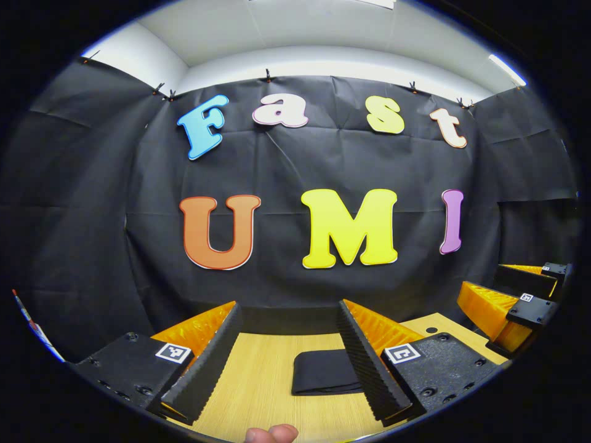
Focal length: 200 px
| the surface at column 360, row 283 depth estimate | 52.4 cm. |
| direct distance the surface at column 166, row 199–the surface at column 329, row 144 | 53.0 cm. |
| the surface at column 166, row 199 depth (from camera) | 52.0 cm. |
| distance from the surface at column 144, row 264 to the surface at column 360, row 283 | 69.8 cm. |
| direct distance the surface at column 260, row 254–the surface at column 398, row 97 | 79.9 cm. |
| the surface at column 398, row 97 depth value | 52.5 cm. |
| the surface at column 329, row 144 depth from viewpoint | 52.1 cm. |
